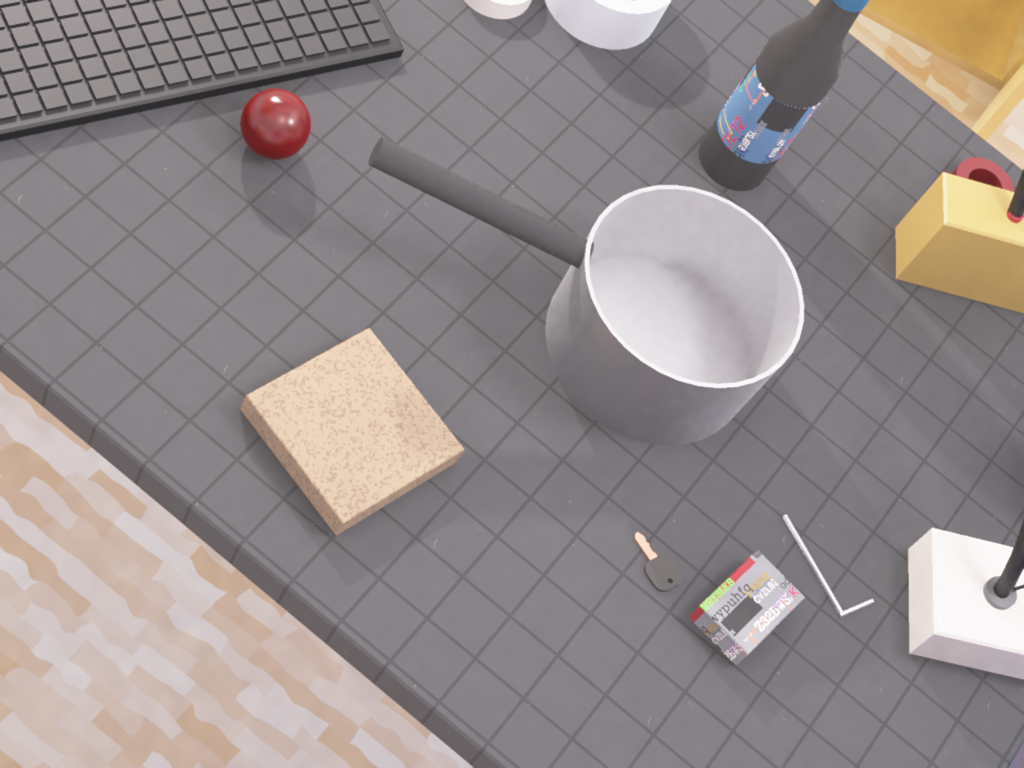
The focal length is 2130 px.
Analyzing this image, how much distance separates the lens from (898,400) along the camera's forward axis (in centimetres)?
166.4

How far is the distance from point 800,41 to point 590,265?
0.230m

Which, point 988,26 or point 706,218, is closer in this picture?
point 706,218

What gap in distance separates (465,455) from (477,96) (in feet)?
1.056

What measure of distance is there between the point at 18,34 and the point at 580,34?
456 millimetres

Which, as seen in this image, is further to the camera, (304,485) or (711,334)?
(711,334)

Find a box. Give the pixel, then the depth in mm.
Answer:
[351,430], 1473 mm

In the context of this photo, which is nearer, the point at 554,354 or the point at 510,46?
the point at 554,354

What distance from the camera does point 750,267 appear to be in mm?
1609

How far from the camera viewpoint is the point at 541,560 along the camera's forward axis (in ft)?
4.904

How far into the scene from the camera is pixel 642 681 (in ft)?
4.834

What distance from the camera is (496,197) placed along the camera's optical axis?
1498 mm

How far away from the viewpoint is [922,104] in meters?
1.830

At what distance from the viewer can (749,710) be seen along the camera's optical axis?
148.9cm

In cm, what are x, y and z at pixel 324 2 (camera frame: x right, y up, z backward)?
(-14.6, 29.7, -165.9)

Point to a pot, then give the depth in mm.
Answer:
(654, 294), 1634 mm

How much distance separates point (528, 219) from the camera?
4.935 ft

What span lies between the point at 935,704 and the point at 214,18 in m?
0.740

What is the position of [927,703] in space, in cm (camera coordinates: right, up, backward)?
(30.0, -23.1, -153.8)
